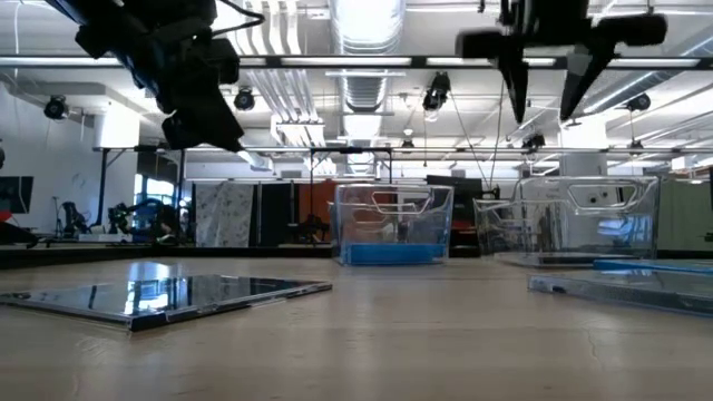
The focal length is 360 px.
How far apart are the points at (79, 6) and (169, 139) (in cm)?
16.6
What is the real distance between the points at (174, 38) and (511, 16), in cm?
35.2
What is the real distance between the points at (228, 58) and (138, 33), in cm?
9.5
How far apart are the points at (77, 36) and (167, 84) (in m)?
0.117
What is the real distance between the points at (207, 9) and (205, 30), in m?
0.126
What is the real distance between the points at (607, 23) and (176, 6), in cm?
46.5
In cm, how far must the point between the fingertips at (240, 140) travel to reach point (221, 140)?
2.5
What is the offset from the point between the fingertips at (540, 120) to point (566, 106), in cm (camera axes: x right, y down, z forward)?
1.9, -1.2, -1.7
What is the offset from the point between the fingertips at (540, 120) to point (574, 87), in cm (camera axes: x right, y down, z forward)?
1.9, -2.8, -3.1
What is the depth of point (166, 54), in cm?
33.8
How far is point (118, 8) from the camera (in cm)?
40.7
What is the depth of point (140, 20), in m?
0.412
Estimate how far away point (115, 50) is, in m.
0.407
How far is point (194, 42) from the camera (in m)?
0.379
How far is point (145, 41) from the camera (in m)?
0.399
